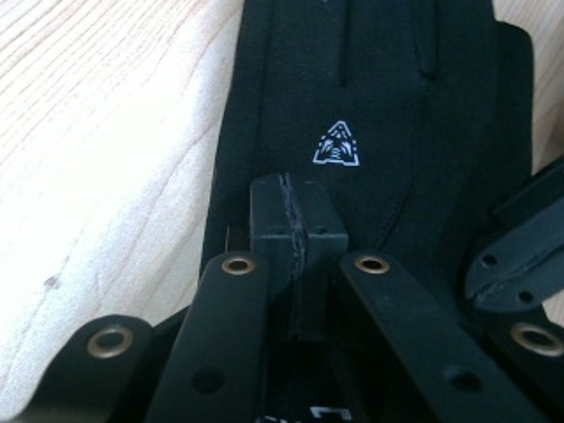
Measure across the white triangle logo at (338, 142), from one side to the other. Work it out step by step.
Physical size ≈ 1.2 cm
Opposite edges: (319, 142), (355, 142)
Size in pixels = 355 − 319 = 36 px
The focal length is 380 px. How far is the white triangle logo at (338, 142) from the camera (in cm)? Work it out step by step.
Distance = focal length × physical size / size in pixels = 380 × 1.2 / 36 = 12.7 cm
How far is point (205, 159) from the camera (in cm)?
11.9
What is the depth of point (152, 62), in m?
0.13
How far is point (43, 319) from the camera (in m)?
0.10
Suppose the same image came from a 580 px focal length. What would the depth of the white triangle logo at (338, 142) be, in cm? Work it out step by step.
Distance = focal length × physical size / size in pixels = 580 × 1.2 / 36 = 19.3 cm
